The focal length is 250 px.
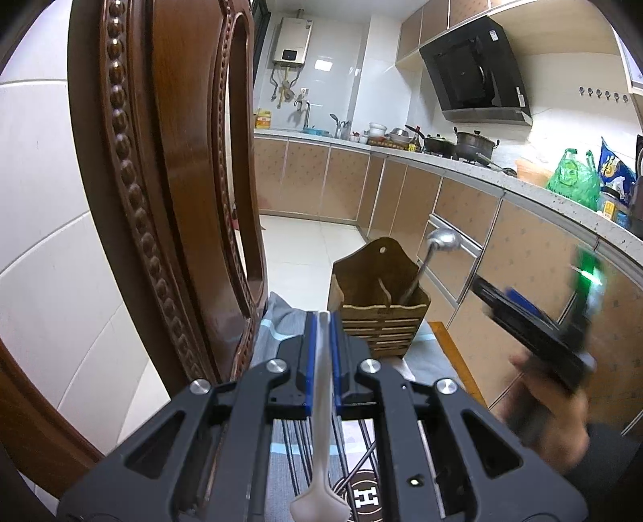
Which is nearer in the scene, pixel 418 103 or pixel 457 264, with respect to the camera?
pixel 457 264

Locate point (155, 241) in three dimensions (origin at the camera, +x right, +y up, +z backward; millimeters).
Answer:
(-97, 8, -119)

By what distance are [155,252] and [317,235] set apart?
1.947 m

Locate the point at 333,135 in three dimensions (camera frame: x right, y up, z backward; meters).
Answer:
(0.101, 1.223, -2.331)

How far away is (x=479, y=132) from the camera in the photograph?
45.10 inches

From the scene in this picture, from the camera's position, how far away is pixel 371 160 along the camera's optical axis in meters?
2.126

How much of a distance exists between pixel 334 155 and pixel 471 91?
131.9cm

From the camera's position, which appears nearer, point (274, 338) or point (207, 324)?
point (207, 324)

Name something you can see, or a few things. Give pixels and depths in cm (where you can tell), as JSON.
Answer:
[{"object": "grey cloth", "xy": [281, 313], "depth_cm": 45.7}, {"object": "metal ladle", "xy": [441, 241], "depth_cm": 37.0}, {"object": "cluttered counter", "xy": [522, 189], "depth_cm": 55.8}, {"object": "white plastic spoon", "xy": [322, 402]}, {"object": "brown wooden utensil holder", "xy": [379, 295], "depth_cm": 37.1}]

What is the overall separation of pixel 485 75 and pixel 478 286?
161.1 cm

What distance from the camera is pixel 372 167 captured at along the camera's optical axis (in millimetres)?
2059

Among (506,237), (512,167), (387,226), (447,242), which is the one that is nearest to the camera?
(447,242)

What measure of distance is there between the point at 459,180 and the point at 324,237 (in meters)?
1.283

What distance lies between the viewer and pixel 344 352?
8.6cm

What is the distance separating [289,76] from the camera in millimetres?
2145

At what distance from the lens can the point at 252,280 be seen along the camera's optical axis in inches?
15.57

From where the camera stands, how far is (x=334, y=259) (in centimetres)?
170.6

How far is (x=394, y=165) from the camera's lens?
1609mm
